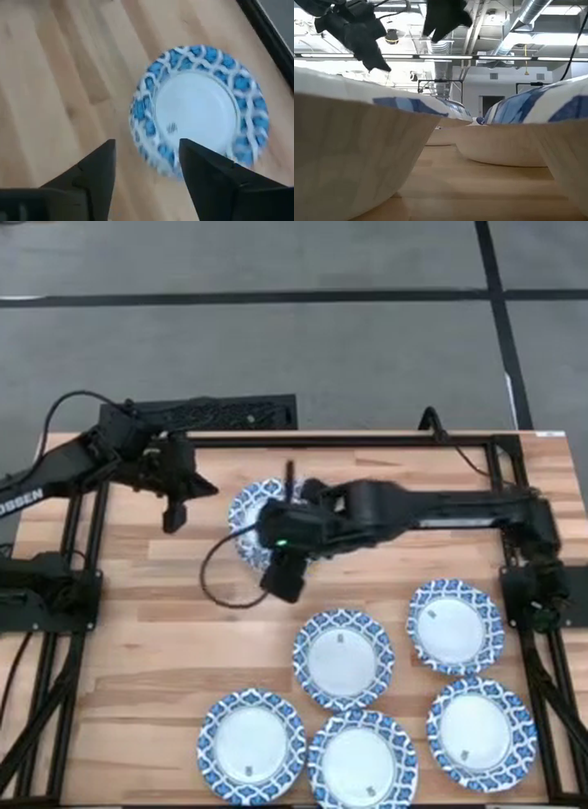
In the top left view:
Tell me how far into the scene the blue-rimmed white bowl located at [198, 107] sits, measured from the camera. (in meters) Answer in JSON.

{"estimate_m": 0.286}

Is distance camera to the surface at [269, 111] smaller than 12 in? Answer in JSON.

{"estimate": false}

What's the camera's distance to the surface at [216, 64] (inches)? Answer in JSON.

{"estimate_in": 11.3}

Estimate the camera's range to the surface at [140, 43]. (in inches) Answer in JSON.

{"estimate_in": 14.6}

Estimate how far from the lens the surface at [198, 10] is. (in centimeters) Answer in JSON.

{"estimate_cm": 40.8}

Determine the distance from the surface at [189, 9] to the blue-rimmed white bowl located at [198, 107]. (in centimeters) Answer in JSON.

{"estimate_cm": 23.2}

